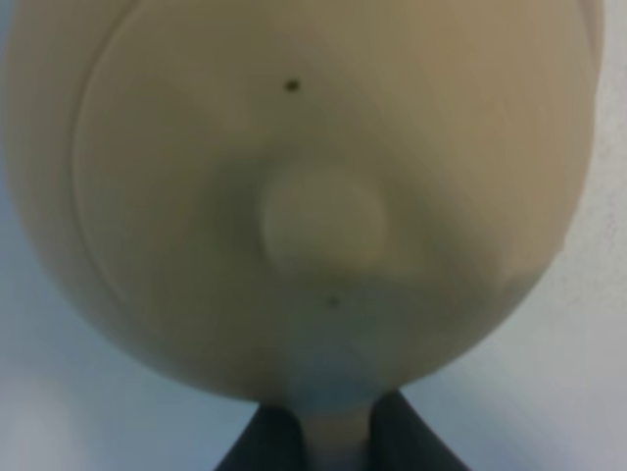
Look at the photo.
1. Camera distance of the point at column 33, row 386 (centimeters)? Return JSON.
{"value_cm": 19.8}
2. Camera distance of the point at column 577, row 336 (centimeters)? Return JSON.
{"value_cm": 17.3}
3. Camera distance of the point at column 22, row 413 (centimeters)? Return JSON.
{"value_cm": 20.4}
4. Camera distance of the point at column 496, row 452 (centimeters)? Return JSON.
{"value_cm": 19.5}
5. Camera distance of the point at column 570, row 251 (centimeters)? Return JSON.
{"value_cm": 15.9}
6. Camera distance of the point at column 52, row 416 (centimeters)? Return JSON.
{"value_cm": 20.4}
7. Give me the direct distance from the point at column 496, row 452 to the point at column 22, row 413. Measure in centimeters. Return JSON.
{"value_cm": 15.8}
